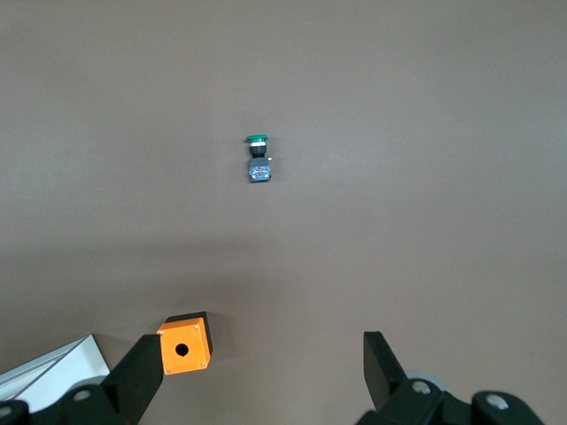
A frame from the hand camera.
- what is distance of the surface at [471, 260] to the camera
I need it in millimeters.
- 637mm.
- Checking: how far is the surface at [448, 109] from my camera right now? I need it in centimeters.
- 61.3cm.
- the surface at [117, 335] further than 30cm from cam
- Yes.
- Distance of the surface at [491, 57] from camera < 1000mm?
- Yes.
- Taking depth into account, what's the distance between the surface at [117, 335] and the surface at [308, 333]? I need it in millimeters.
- 353mm.
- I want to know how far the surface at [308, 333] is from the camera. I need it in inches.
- 25.1in.
